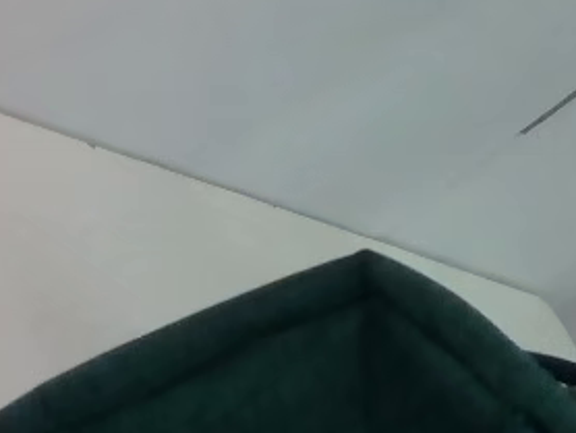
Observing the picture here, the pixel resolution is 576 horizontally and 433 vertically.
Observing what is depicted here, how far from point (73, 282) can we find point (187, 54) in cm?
10.2

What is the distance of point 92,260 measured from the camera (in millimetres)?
460

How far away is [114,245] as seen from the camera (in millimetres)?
480

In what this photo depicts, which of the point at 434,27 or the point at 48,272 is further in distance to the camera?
the point at 434,27

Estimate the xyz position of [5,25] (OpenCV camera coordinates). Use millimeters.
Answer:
(-93, -63, 436)

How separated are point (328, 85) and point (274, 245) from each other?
0.291 feet

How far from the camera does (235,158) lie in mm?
565

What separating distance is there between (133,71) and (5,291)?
0.11 metres

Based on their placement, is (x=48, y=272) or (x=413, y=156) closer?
(x=48, y=272)

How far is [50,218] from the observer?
1.499 feet

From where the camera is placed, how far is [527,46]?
583mm

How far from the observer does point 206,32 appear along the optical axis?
1.576 feet

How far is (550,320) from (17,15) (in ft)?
1.77

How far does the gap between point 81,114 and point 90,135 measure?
0.02 m

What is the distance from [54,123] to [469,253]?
13.60 inches

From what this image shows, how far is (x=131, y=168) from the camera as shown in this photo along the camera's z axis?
0.53 meters

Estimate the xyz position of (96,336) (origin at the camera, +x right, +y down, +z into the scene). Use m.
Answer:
(-0.065, 0.041, 0.432)

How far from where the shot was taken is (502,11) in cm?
54.8

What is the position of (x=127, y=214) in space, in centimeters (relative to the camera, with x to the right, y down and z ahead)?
(-6.3, -0.1, 50.3)

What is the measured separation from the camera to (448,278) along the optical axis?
29.85 inches
